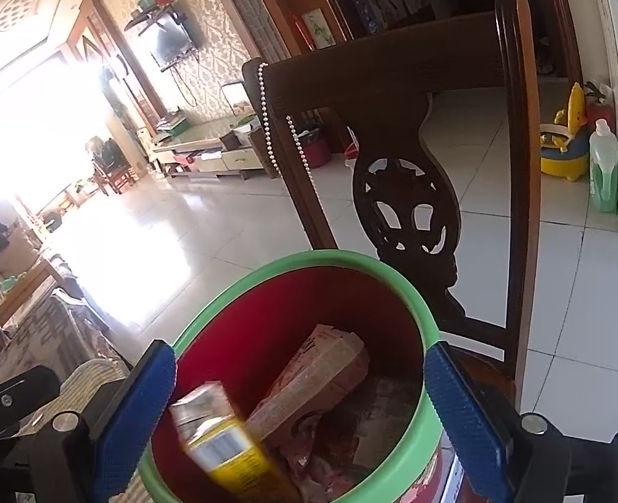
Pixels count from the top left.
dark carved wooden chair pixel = <403, 204>
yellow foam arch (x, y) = can't see any yellow foam arch
